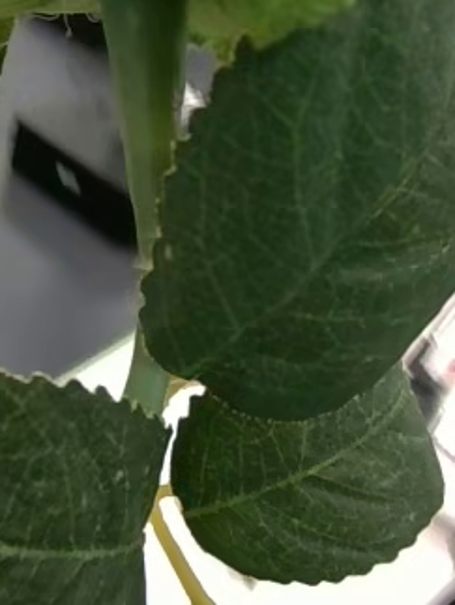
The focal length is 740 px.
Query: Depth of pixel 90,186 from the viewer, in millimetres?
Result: Roughly 2158 millimetres from the viewpoint.
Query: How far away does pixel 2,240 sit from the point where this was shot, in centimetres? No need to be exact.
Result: Somewhere near 200 centimetres.
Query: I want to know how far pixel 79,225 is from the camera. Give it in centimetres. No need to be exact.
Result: Estimated at 219 centimetres.
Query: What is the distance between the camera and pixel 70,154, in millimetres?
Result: That's 2164 millimetres.
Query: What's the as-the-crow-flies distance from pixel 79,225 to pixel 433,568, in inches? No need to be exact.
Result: Somewhere around 70 inches.
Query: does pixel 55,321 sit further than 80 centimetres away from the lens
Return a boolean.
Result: true
